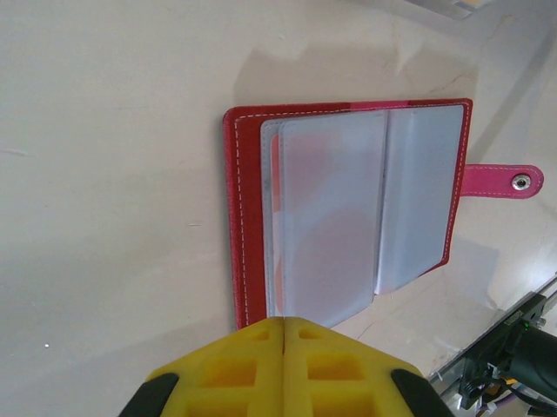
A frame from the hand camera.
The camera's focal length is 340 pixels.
### Please report the up or down distance, in the wrist camera image, between the gripper's pointing line and the red cover at <242, 121>. I need it in cm. Answer in a sentence.
Looking through the wrist camera, the vertical separation between the gripper's forward line and the red cover at <242, 121> is 5.0 centimeters up.

### How far past the fingertips, in the pointing direction, is the red cover at <242, 121>? I need it in cm. Answer in a sentence.
In the gripper's forward direction, the gap from the tips to the red cover at <242, 121> measures 3.8 centimeters.

### how much do we shift the wrist sideways to center the fingers on the red cover at <242, 121>
I need it in cm. Answer in a sentence.
The off-center distance of the red cover at <242, 121> from the gripper centerline is 1.3 centimeters to the left.

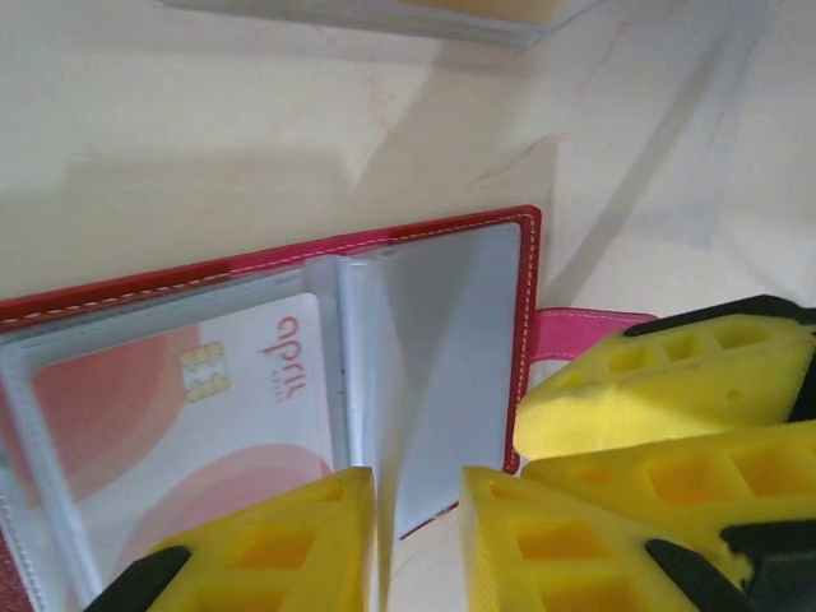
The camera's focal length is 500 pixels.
### Please report the up or down distance, in the wrist camera image, between the gripper's pointing line and the card holder at <417, 315>. I need it in cm. Answer in a sentence.
Looking through the wrist camera, the vertical separation between the gripper's forward line and the card holder at <417, 315> is 1.1 centimeters up.

### How far past the fingertips, in the pointing direction, is the red cover at <29, 311>? I need it in cm. Answer in a sentence.
In the gripper's forward direction, the gap from the tips to the red cover at <29, 311> measures 0.6 centimeters.

### how much do we shift the wrist sideways to center the fingers on the red cover at <29, 311>
I need it in cm. Answer in a sentence.
The off-center distance of the red cover at <29, 311> from the gripper centerline is 6.6 centimeters to the left.

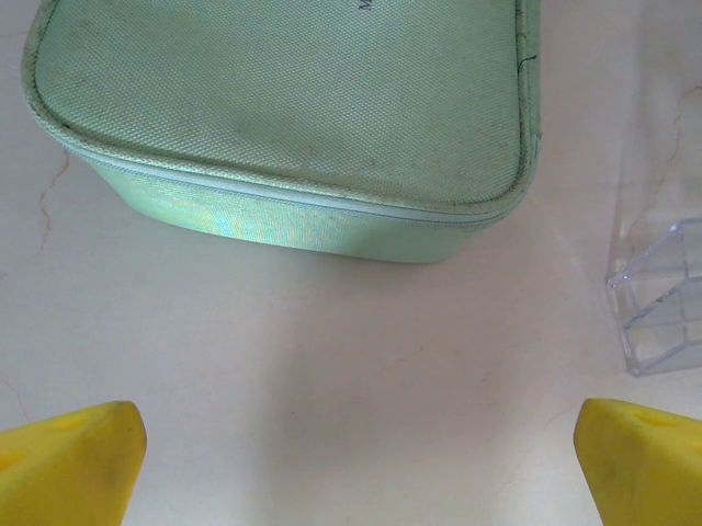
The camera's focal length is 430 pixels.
### Please report the up or down distance, in the wrist camera image, between the gripper's pointing line and the pale-green pouch at <366, 128>. I need it in cm. Answer in a sentence.
Looking through the wrist camera, the vertical separation between the gripper's forward line and the pale-green pouch at <366, 128> is 4.3 centimeters up.

### How far past the fingertips, in the pointing direction, is the pale-green pouch at <366, 128>? I need it in cm. Answer in a sentence.
In the gripper's forward direction, the gap from the tips to the pale-green pouch at <366, 128> measures 12.3 centimeters.

### how much do we shift the wrist sideways to center the fingers on the pale-green pouch at <366, 128>
I need it in cm. Answer in a sentence.
The off-center distance of the pale-green pouch at <366, 128> from the gripper centerline is 0.4 centimeters to the right.

